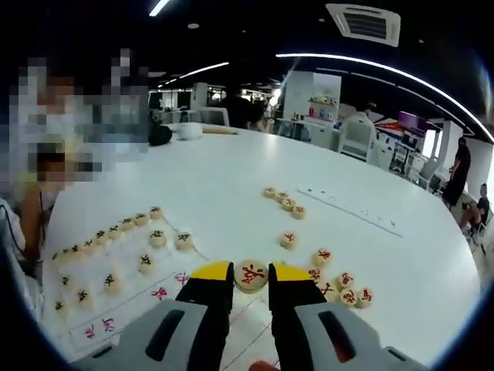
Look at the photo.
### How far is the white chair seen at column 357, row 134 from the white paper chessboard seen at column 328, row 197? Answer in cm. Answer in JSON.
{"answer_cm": 218.6}

